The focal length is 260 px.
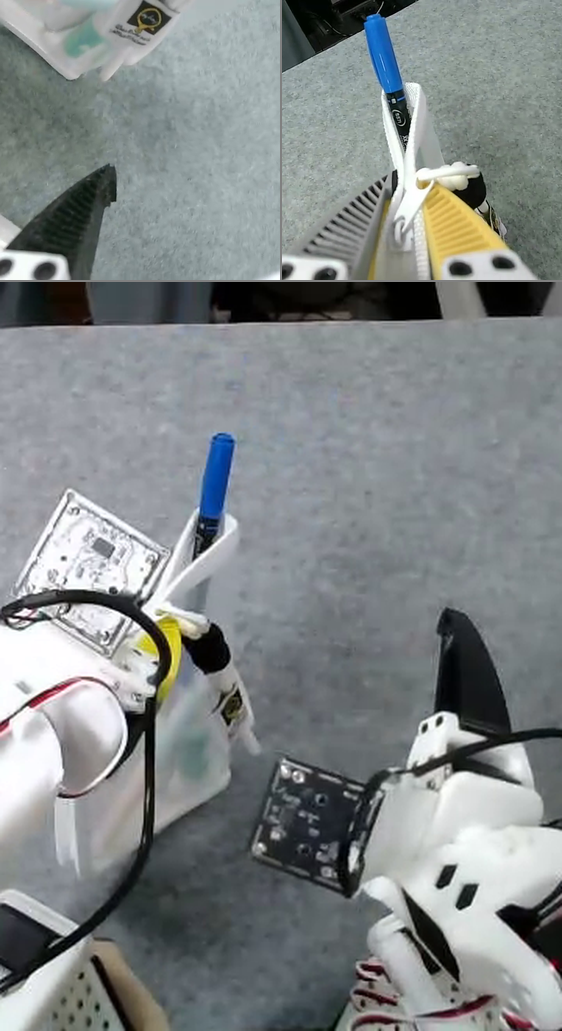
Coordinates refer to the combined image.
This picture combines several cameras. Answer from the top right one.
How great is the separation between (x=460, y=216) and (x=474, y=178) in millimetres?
36

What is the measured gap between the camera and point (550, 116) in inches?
14.46

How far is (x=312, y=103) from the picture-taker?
0.417m

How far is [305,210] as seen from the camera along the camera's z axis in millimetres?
334

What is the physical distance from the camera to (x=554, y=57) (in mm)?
415

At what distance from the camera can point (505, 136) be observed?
1.179 ft

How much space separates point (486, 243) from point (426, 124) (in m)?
0.076

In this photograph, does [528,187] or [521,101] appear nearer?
[528,187]

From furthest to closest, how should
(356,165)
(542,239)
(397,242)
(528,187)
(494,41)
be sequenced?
(494,41), (356,165), (528,187), (542,239), (397,242)

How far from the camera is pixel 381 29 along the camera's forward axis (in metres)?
0.126

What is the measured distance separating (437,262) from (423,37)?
0.439m

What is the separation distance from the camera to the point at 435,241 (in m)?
0.093

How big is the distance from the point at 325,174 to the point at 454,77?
0.785 ft

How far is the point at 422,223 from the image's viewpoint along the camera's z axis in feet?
0.348

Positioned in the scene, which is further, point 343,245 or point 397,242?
point 397,242

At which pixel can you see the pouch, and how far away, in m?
(429, 137), 0.149 m

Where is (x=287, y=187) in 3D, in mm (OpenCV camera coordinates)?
(-180, 64, 351)

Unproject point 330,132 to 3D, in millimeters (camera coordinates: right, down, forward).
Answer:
(-136, -12, 387)
